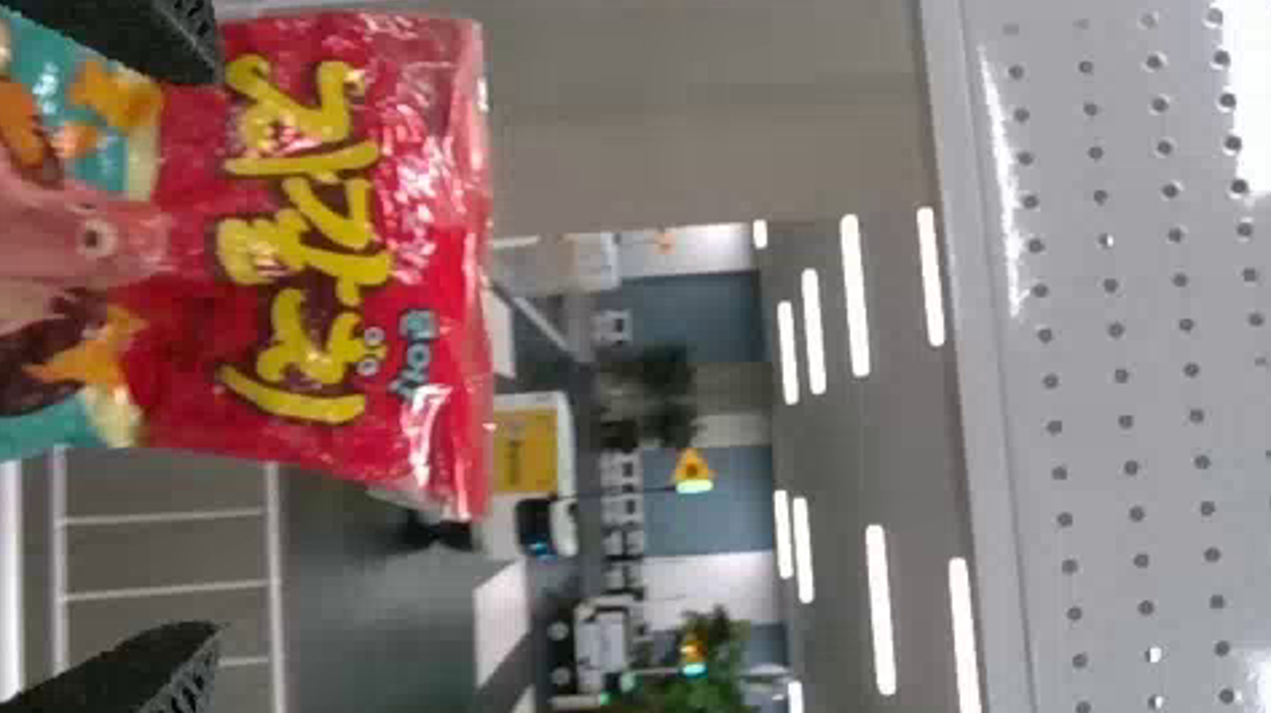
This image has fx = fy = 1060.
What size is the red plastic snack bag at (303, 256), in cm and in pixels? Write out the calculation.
Physical size ≈ 14.5 cm
Opposite edges: (303, 17), (303, 465)
Size in the image = 465 − 17 = 448 px
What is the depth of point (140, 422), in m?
0.31
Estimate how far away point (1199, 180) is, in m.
0.38
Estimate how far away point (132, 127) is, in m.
0.30
